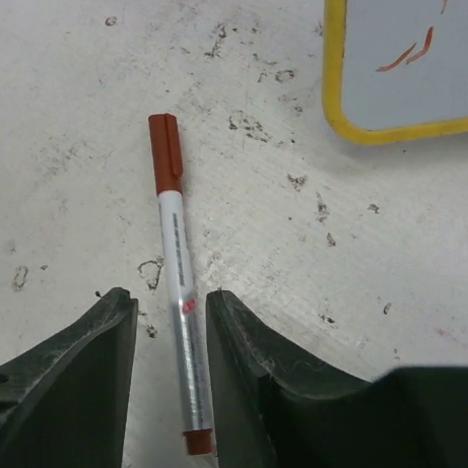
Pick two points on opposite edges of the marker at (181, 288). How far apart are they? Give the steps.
True size ≈ 14.0 cm
Opposite edges: (162, 115), (201, 454)
Size in the image = √((201 − 162)² + (454 − 115)²) = 341 px
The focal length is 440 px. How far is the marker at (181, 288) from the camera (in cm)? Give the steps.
Distance = focal length × true size / size in the image = 440 × 14.0 / 341 = 18.1 cm
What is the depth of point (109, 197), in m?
0.201
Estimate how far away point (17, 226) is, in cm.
20.3
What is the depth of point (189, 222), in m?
0.191
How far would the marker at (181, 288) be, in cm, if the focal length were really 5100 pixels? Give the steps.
Distance = focal length × true size / size in the image = 5100 × 14.0 / 341 = 209.4 cm
